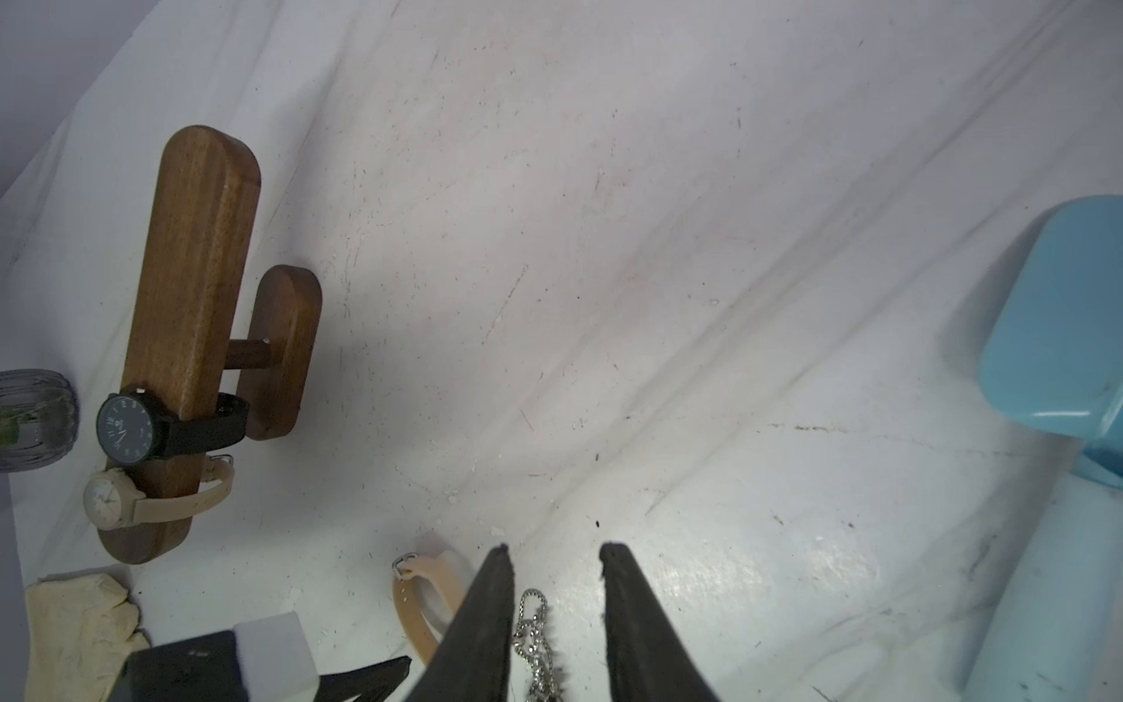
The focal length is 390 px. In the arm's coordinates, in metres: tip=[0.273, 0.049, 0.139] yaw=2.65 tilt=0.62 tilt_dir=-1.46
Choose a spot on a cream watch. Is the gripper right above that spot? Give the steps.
Cream watch: pixel (109, 498)
Where the gripper would land: (645, 453)
Gap right in the image ≈ -0.297 m
Gap up in the image ≈ -0.032 m
Image right, in the arm's axes = (cos(yaw), sin(yaw)) = (cos(2.65), sin(2.65)) = (-0.882, 0.472)
Image up, in the arm's axes = (-sin(yaw), cos(yaw)) = (-0.472, -0.882)
Move = gap right * image right + gap up * image up = -0.297 * (-0.882, 0.472) + (-0.032) * (-0.472, -0.882) = (0.277, -0.112) m
Goal = tip + move = (0.273, 0.049) + (0.277, -0.112) = (0.550, -0.063) m
Length of the move = sqrt(0.277^2 + (-0.112)^2) = 0.299 m
Lined up (within 0.02 m)? 0.299 >= 0.02, so no
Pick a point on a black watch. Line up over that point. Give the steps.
Black watch: pixel (127, 428)
Where the gripper would land: (645, 453)
Gap right in the image ≈ -0.285 m
Gap up in the image ≈ 0.007 m
Image right, in the arm's axes = (cos(yaw), sin(yaw)) = (cos(2.65), sin(2.65)) = (-0.882, 0.472)
Image up, in the arm's axes = (-sin(yaw), cos(yaw)) = (-0.472, -0.882)
Move = gap right * image right + gap up * image up = -0.285 * (-0.882, 0.472) + 0.007 * (-0.472, -0.882) = (0.248, -0.141) m
Goal = tip + move = (0.273, 0.049) + (0.248, -0.141) = (0.521, -0.092) m
Length of the move = sqrt(0.248^2 + (-0.141)^2) = 0.285 m
Lined up before moving (within 0.02 m)? 0.285 >= 0.02, so no
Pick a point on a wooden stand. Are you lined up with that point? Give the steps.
Wooden stand: pixel (194, 291)
Where the gripper would land: (645, 453)
Gap right in the image ≈ -0.243 m
Gap up in the image ≈ 0.082 m
Image right, in the arm's axes = (cos(yaw), sin(yaw)) = (cos(2.65), sin(2.65)) = (-0.882, 0.472)
Image up, in the arm's axes = (-sin(yaw), cos(yaw)) = (-0.472, -0.882)
Move = gap right * image right + gap up * image up = -0.243 * (-0.882, 0.472) + 0.082 * (-0.472, -0.882) = (0.176, -0.187) m
Goal = tip + move = (0.273, 0.049) + (0.176, -0.187) = (0.449, -0.138) m
Length of the move = sqrt(0.176^2 + (-0.187)^2) = 0.257 m
Lined up (within 0.02 m)? 0.257 >= 0.02, so no
